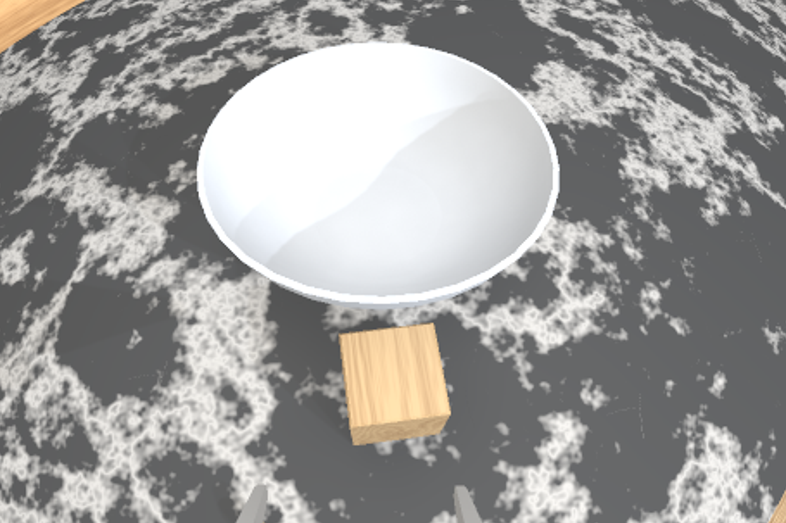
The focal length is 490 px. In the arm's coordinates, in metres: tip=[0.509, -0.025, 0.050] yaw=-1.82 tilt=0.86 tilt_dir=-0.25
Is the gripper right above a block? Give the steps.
Block: at (394, 384)
Where the gripper would land if lowered vertically: (366, 509)
Gap right in the image: about 0.011 m
Gap up in the image: about 0.046 m
Image right, in the arm's axes = (cos(yaw), sin(yaw)) = (cos(-1.82), sin(-1.82)) = (-0.247, -0.969)
Image up, in the arm's axes = (-sin(yaw), cos(yaw)) = (0.969, -0.247)
Move = gap right * image right + gap up * image up = 0.011 * (-0.247, -0.969) + 0.046 * (0.969, -0.247) = (0.042, -0.022) m
Target = tip + move = (0.509, -0.025) + (0.042, -0.022) = (0.551, -0.047) m
Distance to move = sqrt(0.042^2 + (-0.022)^2) = 0.047 m
Lined up (within 0.02 m)? 0.047 >= 0.02, so no
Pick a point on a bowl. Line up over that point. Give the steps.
Bowl: at (377, 175)
Where the gripper would land if lowered vertically: (366, 509)
Gap right in the image: about 0.005 m
Gap up in the image: about 0.183 m
Image right, in the arm's axes = (cos(yaw), sin(yaw)) = (cos(-1.82), sin(-1.82)) = (-0.247, -0.969)
Image up, in the arm's axes = (-sin(yaw), cos(yaw)) = (0.969, -0.247)
Move = gap right * image right + gap up * image up = 0.005 * (-0.247, -0.969) + 0.183 * (0.969, -0.247) = (0.176, -0.050) m
Target = tip + move = (0.509, -0.025) + (0.176, -0.050) = (0.685, -0.075) m
Distance to move = sqrt(0.176^2 + (-0.050)^2) = 0.183 m
Lined up before the move (within 0.02 m)? 0.183 >= 0.02, so no
